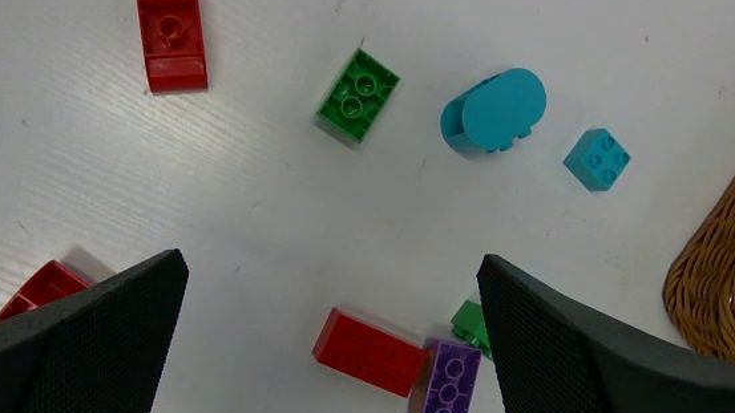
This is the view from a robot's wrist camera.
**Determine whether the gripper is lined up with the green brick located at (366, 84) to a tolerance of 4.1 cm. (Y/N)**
N

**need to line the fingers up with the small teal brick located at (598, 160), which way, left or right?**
right

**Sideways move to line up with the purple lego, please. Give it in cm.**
right 6.3 cm

